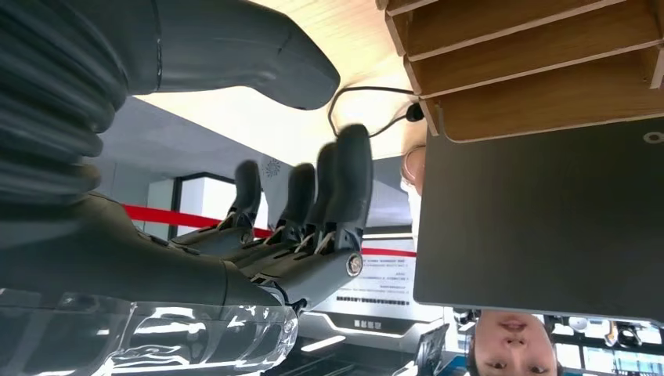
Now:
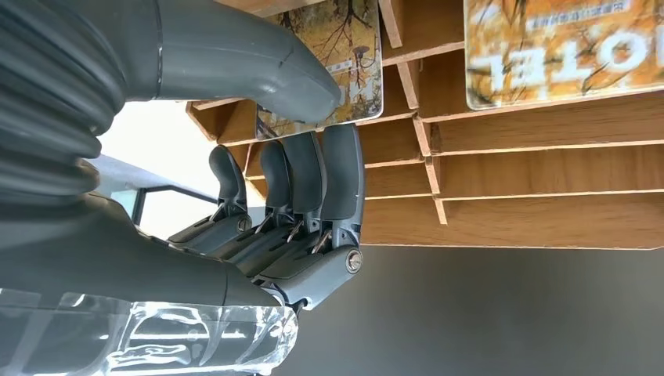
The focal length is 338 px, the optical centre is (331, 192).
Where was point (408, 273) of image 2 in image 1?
[555, 181]
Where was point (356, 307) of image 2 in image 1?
[500, 221]
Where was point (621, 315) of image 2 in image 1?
out of view
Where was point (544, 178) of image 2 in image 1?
out of view
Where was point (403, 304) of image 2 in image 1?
[558, 212]
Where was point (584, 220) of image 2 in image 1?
out of view
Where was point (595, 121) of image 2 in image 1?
out of view
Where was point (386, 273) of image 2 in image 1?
[528, 184]
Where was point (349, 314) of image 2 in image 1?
[493, 229]
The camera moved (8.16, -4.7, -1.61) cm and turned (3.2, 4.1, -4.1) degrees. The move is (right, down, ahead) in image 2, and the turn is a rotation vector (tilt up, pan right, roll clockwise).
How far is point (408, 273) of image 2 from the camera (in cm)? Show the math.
In image 1: (555, 181)
Lens distortion: small
Corrected for the turn = (555, 181) rotated by (-3.2, -4.1, 4.1) degrees = (521, 214)
Parallax in x = 521 - 408 = 113 px
Pixels from centre = 521 - 331 = 190 px
Depth = (focal length * move right - pixels from centre * move ahead) / parallax = (338 * 8.16 - 190 * (-1.61)) / 113 = (2758.08 - (-305.9)) / 113 = 3063.98 / 113 = 27.1 cm
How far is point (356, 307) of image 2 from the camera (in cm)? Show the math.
In image 1: (500, 221)
Lens distortion: small
Corrected for the turn = (500, 221) rotated by (-3.2, -4.1, 4.1) degrees = (469, 250)
Parallax in x = 469 - 356 = 113 px
Pixels from centre = 469 - 331 = 138 px
Depth = (focal length * move right - pixels from centre * move ahead) / parallax = (338 * 8.16 - 138 * (-1.61)) / 113 = (2758.08 - (-222.18)) / 113 = 2980.26 / 113 = 26.4 cm
